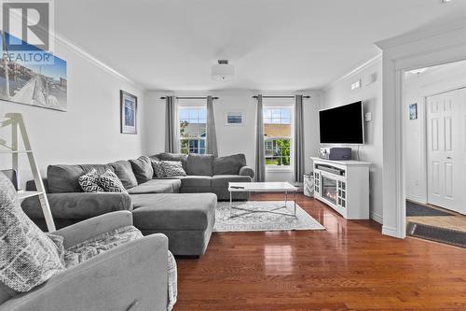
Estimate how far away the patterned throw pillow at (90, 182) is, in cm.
290.6
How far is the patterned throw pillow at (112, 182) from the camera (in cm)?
307.6
